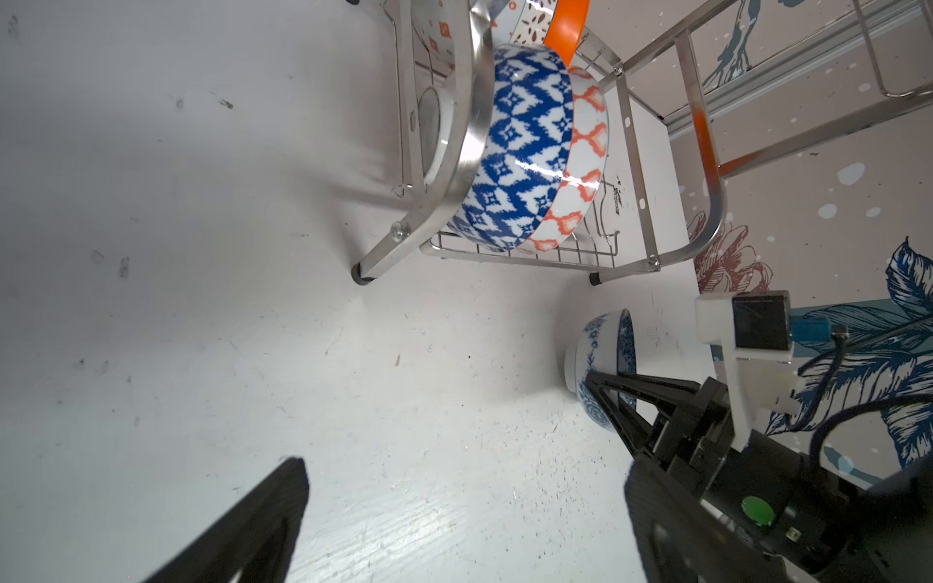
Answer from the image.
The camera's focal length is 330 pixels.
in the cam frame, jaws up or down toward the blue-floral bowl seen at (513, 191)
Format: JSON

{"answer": "up"}

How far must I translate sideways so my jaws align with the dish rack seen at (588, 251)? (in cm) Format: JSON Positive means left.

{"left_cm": -16.6}

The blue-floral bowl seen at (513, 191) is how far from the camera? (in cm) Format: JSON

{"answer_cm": 16.6}

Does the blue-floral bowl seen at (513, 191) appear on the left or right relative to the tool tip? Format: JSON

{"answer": "right"}

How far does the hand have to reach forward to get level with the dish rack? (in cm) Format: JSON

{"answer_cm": 34.0}

